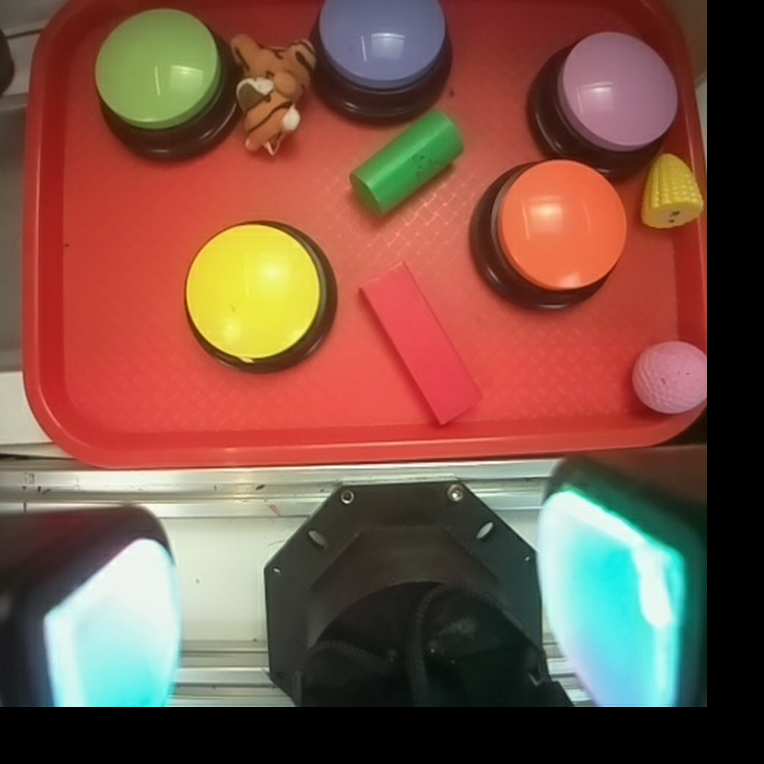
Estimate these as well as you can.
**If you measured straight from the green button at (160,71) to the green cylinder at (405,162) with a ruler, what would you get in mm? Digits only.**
147

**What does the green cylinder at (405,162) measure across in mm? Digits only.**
29

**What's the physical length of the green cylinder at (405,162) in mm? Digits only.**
67

